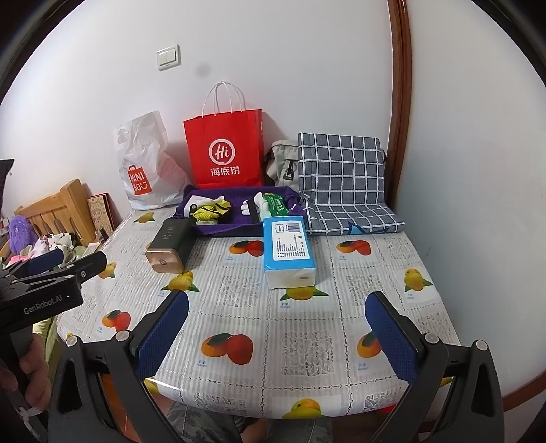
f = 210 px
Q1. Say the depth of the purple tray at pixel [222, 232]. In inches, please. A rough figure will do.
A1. 20 inches

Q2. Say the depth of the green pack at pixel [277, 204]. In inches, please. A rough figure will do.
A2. 22 inches

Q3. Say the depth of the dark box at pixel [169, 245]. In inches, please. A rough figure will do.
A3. 16 inches

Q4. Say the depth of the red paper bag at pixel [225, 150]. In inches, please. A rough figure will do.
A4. 24 inches

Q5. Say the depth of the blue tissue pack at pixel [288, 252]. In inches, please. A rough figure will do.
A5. 15 inches

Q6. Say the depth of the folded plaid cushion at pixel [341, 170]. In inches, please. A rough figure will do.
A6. 23 inches

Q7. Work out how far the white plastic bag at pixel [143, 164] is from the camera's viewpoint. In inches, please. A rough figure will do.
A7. 21 inches

